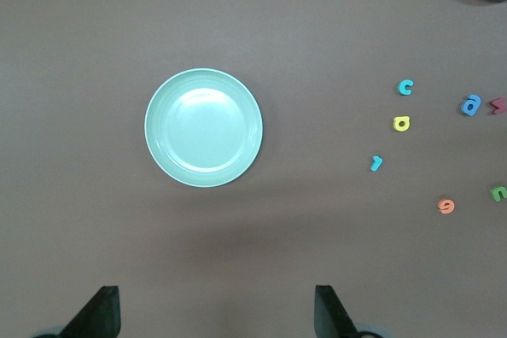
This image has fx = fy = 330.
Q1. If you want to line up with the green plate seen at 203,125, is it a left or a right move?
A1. left

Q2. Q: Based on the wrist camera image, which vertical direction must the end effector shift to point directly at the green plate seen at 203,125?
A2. up

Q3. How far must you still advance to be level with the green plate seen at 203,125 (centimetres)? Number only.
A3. 41.3

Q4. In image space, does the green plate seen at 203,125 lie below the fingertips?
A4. no

